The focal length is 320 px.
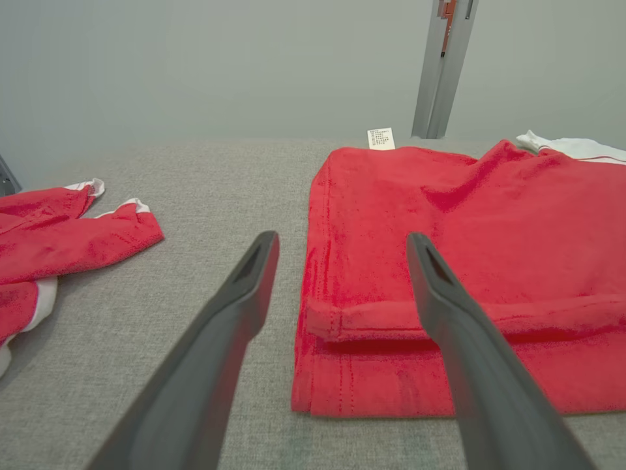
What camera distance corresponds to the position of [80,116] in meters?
0.686

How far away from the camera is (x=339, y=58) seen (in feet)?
1.911

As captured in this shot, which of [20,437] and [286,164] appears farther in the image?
[286,164]

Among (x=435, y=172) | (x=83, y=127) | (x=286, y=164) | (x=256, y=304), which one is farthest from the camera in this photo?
(x=83, y=127)

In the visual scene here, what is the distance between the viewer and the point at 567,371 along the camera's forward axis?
149mm

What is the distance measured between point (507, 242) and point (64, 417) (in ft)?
0.916

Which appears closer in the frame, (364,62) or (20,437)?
(20,437)

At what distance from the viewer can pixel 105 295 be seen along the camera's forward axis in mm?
207

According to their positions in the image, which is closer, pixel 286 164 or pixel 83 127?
pixel 286 164

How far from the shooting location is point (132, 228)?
23.5cm

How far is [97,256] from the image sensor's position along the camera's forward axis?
216mm

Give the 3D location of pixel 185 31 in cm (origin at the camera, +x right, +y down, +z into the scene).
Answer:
(-23.1, -37.0, 56.9)

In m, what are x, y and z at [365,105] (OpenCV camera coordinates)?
(0.108, -0.268, 0.639)

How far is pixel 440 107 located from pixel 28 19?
798 mm

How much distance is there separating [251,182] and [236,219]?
5.5 centimetres

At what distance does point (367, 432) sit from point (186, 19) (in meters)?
0.676

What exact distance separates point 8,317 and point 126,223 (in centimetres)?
8.9

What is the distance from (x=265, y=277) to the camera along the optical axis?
0.291ft

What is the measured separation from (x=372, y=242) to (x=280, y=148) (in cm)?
19.7

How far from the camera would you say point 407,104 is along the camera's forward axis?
0.632m

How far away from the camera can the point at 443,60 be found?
22.61 inches

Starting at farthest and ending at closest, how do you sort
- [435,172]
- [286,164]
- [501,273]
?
[286,164] > [435,172] > [501,273]

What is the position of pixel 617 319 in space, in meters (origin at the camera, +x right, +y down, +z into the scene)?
(0.163, 0.046, 0.156)
